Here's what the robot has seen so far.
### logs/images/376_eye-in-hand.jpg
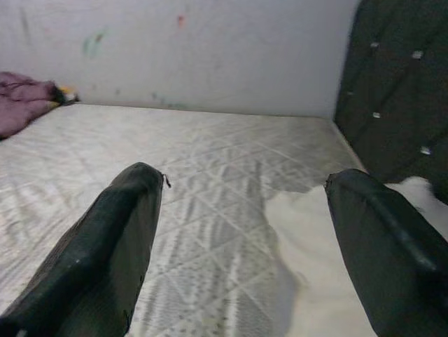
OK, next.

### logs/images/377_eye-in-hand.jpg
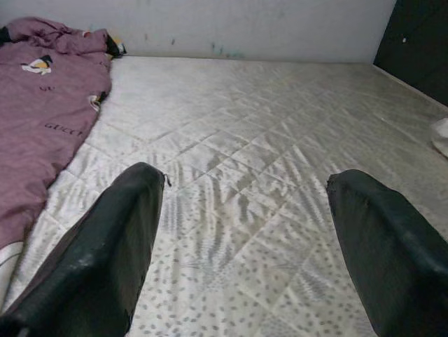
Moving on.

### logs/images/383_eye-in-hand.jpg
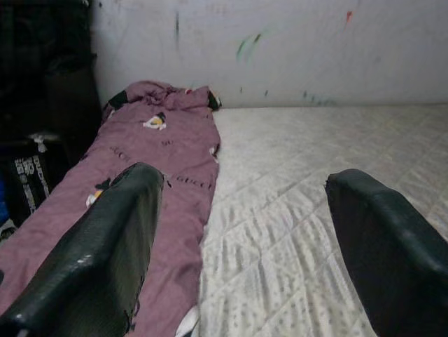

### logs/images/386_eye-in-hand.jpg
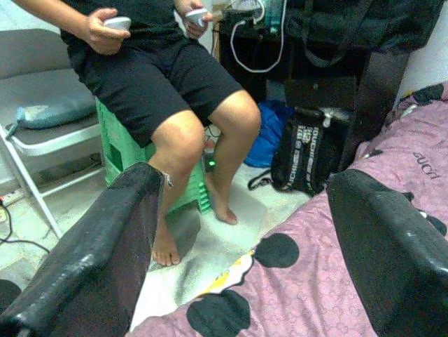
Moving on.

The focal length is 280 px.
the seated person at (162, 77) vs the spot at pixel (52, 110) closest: The seated person at (162, 77).
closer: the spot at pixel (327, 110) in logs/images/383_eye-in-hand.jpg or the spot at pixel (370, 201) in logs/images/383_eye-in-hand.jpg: The spot at pixel (370, 201) in logs/images/383_eye-in-hand.jpg.
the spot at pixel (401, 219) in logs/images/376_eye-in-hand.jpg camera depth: 0.067 m.
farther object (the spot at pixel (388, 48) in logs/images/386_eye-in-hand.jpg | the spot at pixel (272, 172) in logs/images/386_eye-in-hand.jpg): The spot at pixel (272, 172) in logs/images/386_eye-in-hand.jpg.
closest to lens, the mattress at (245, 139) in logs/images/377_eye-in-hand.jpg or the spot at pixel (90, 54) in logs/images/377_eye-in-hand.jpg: The mattress at (245, 139) in logs/images/377_eye-in-hand.jpg.
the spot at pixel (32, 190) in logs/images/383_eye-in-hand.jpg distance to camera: 1.126 m.
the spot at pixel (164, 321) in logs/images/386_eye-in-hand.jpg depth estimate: 0.408 m.
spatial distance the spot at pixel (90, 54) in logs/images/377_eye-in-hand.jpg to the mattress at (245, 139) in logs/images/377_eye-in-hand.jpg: 0.766 m.
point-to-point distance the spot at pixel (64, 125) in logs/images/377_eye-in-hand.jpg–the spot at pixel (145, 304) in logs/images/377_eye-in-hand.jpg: 0.549 m.
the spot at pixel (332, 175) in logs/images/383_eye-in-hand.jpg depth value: 0.101 m.
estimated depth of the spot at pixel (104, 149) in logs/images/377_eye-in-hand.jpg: 0.714 m.
